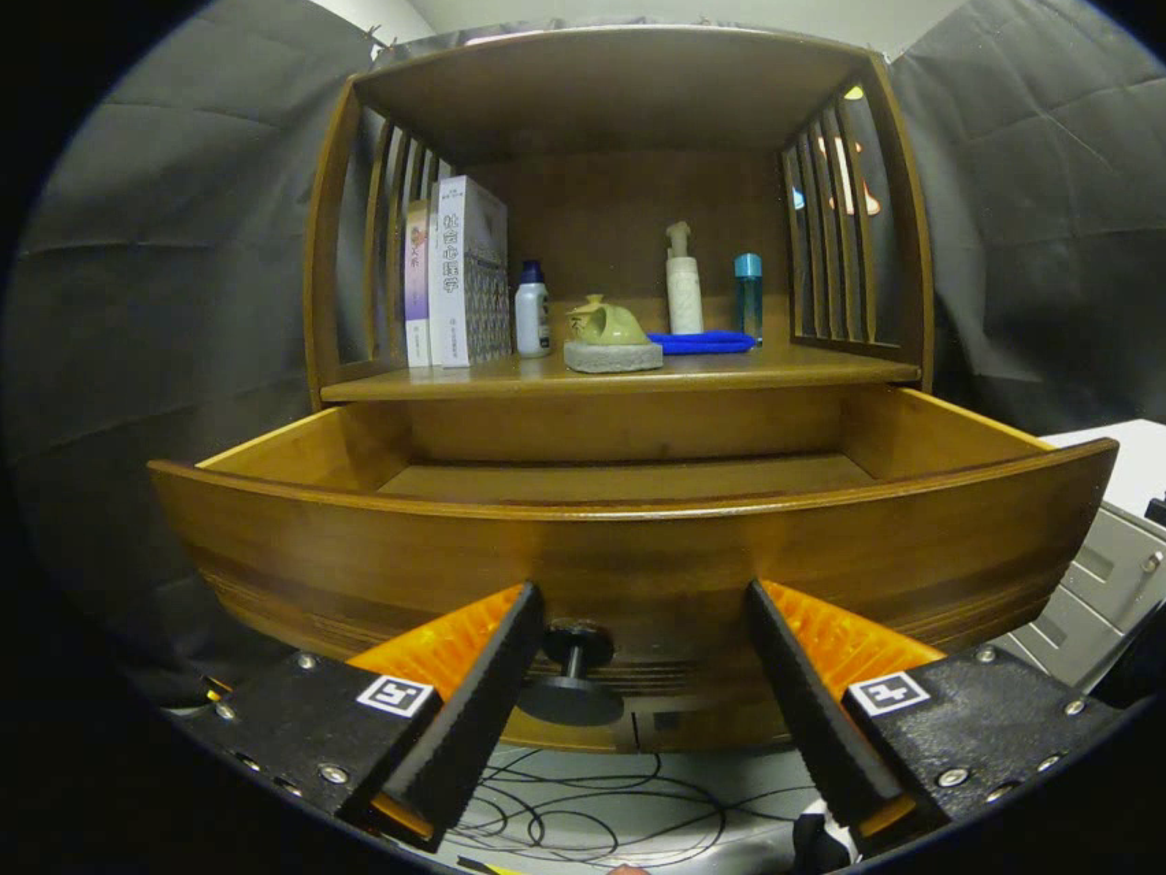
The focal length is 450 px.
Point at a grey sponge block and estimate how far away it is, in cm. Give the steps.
Pixel: (585, 356)
Opposite edges: (564, 357), (661, 358)
Span in pixels = sqrt((661 - 564)**2 + (358 - 357)**2) = 97 px
Actual span ~ 7.9 cm
Depth = focal length * actual span / span in pixels = 450 * 7.9 / 97 = 36.6 cm
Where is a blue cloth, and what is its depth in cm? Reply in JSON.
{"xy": [719, 343], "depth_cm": 50.3}
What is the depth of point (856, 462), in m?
0.419
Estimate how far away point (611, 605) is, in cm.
14.5
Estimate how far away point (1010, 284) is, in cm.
74.1
